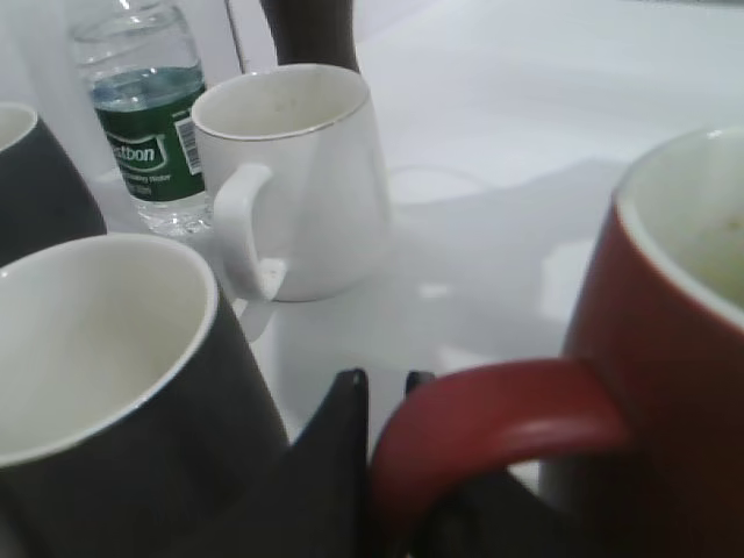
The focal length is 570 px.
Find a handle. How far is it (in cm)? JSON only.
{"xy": [257, 278], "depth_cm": 22.9}
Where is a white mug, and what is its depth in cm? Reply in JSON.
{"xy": [287, 140], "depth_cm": 22.8}
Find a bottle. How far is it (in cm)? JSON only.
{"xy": [135, 52], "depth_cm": 28.1}
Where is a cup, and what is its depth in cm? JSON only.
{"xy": [634, 417], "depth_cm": 6.8}
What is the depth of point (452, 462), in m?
0.067
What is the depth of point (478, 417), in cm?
6.8
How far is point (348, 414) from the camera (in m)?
0.096
